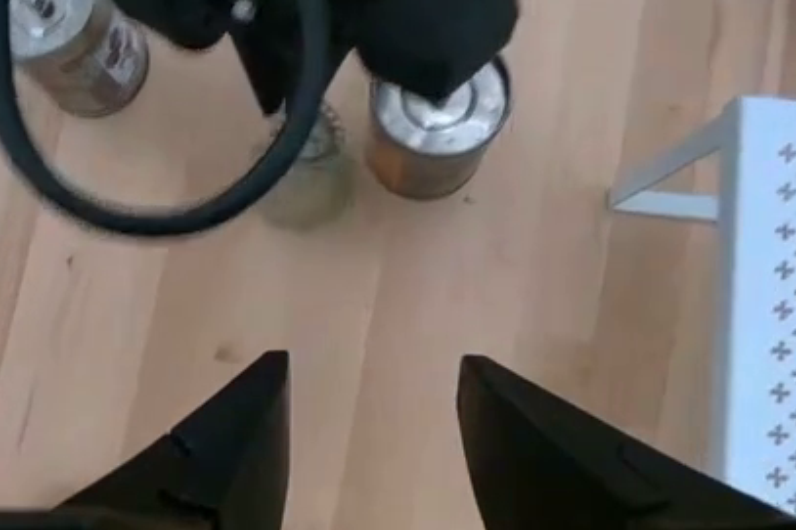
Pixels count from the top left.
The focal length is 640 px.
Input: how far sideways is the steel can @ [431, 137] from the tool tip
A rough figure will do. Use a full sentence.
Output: The left/right gap between the gripper fingers and the steel can @ [431, 137] measures 46 mm right.
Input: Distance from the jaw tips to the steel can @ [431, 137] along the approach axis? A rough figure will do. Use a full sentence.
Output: To be level with the steel can @ [431, 137], the gripper must still advance 238 mm.
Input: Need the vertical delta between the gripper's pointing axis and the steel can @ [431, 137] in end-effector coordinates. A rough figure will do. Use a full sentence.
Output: From the hand camera's perspective, the steel can @ [431, 137] is offset from the gripper centerline by 7 mm up.
